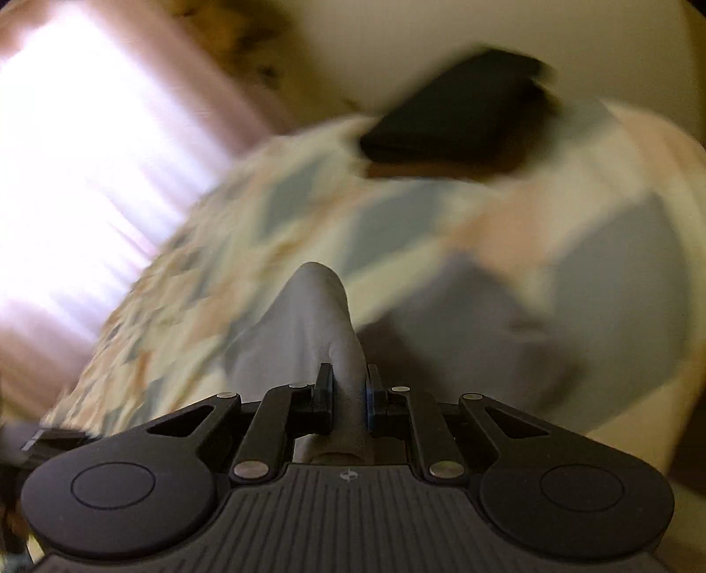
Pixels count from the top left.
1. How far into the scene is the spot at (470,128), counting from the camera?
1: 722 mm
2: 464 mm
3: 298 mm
3: 298 mm
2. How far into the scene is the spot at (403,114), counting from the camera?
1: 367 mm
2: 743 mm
1: 367 mm
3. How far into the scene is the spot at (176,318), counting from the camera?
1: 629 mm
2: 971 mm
1: 629 mm
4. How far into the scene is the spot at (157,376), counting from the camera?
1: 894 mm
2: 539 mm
2: 539 mm
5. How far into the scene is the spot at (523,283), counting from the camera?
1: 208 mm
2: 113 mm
1: 208 mm
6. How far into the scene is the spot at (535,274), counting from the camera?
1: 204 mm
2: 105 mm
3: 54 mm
1: 204 mm
